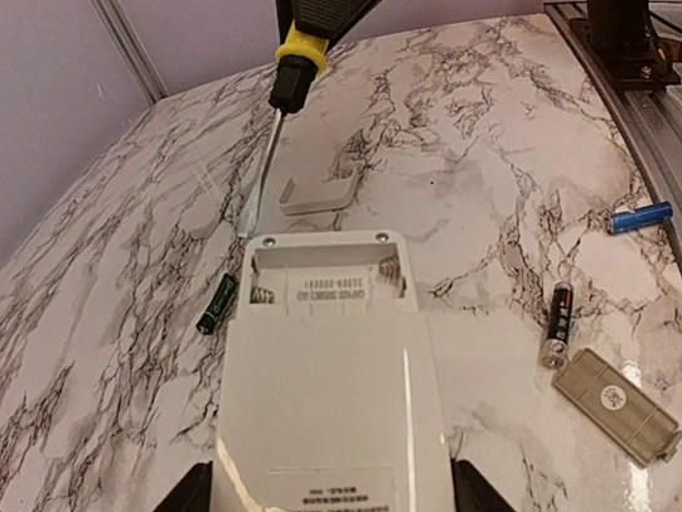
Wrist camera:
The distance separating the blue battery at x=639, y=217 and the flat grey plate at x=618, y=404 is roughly 11 cm.
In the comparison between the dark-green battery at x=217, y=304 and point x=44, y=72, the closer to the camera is the dark-green battery at x=217, y=304.
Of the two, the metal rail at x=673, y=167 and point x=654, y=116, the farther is point x=654, y=116.
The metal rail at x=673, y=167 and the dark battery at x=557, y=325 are 16 cm apart.
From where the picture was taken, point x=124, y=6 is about 65 cm away.
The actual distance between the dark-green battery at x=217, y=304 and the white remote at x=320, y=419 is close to 17 cm.
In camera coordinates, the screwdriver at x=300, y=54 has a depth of 14 cm.
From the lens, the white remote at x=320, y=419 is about 9 cm away.
